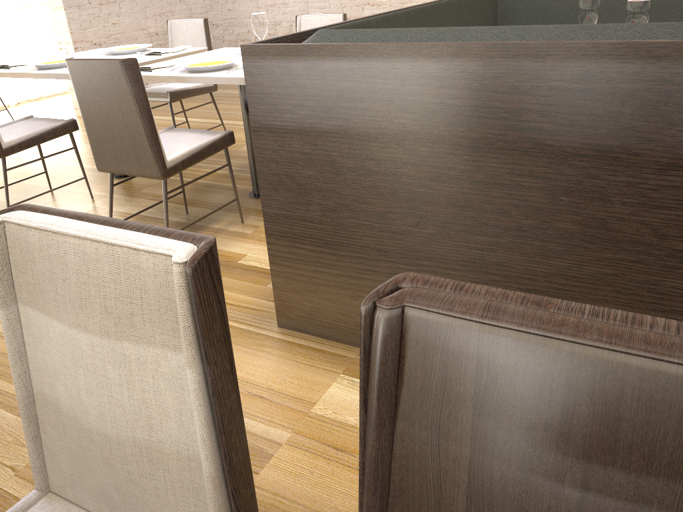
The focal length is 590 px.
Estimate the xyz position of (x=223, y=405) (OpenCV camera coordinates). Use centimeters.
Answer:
(-13, 20, 67)

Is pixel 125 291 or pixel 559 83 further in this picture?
pixel 559 83

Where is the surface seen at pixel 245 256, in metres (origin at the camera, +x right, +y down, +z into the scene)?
(-0.44, 0.11, 2.69)

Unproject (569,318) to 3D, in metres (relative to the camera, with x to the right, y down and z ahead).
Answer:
(0.18, 0.07, 0.46)

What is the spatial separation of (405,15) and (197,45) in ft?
8.02

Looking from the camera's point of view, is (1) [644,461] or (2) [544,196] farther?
(2) [544,196]

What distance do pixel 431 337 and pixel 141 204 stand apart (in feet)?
10.4

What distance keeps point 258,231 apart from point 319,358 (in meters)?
1.14

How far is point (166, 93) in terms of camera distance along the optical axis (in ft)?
13.1

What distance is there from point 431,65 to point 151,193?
8.25 feet

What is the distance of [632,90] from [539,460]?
107cm

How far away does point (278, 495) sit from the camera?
1449mm

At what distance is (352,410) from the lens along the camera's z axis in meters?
1.71

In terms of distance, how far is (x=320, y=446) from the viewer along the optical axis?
1.59 meters

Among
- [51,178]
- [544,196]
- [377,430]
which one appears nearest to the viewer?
[377,430]

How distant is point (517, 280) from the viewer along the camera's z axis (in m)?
1.61

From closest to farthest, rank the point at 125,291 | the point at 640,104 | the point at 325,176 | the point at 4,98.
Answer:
the point at 125,291 < the point at 640,104 < the point at 325,176 < the point at 4,98

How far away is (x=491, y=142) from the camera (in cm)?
149

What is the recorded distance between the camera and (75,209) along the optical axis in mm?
3415

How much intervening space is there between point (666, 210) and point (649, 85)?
0.29 m

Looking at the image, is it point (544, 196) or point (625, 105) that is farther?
point (544, 196)

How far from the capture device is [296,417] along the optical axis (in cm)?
170

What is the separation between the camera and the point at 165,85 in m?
4.30
